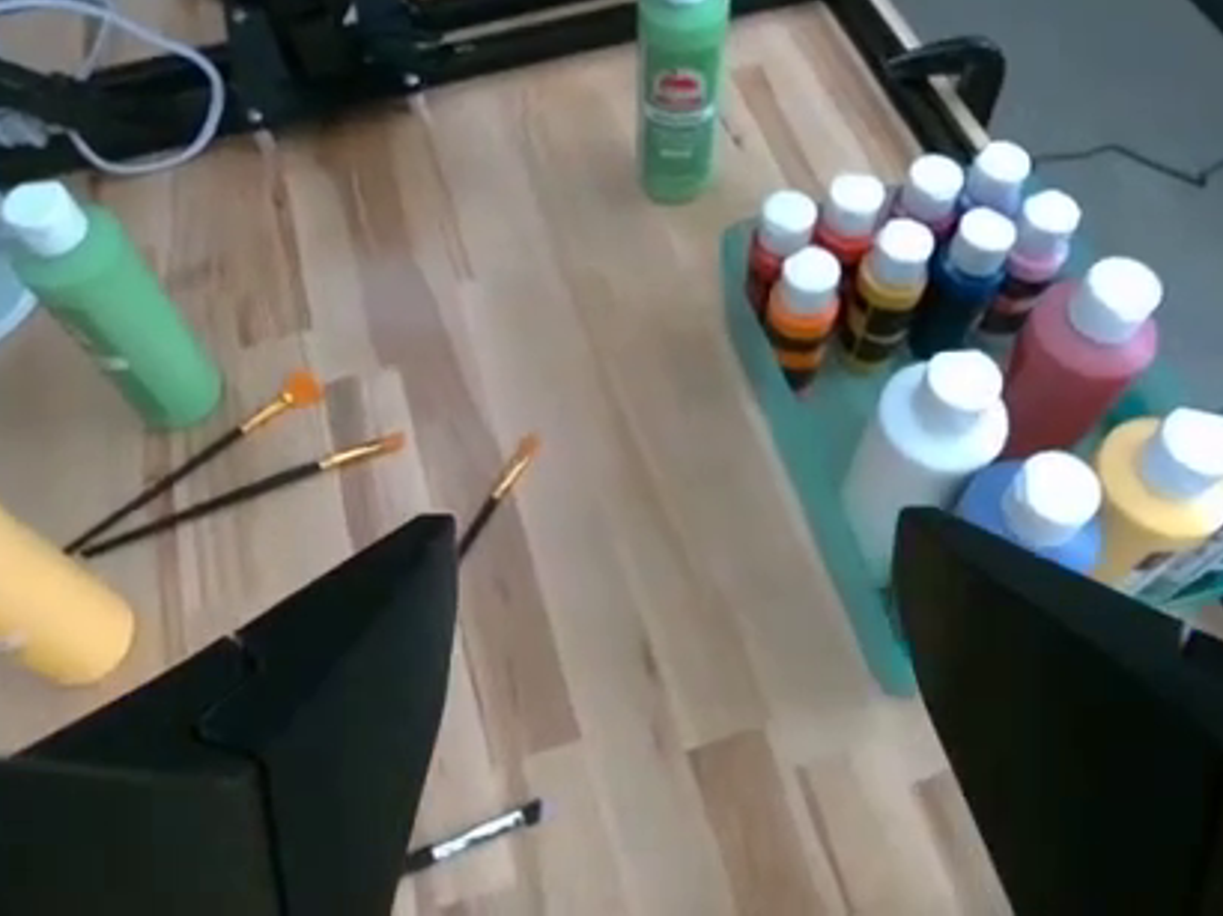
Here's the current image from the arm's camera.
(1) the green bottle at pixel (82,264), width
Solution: 4.7 cm
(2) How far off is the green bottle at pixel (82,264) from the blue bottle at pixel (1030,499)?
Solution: 40.1 cm
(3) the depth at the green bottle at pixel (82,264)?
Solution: 42.8 cm
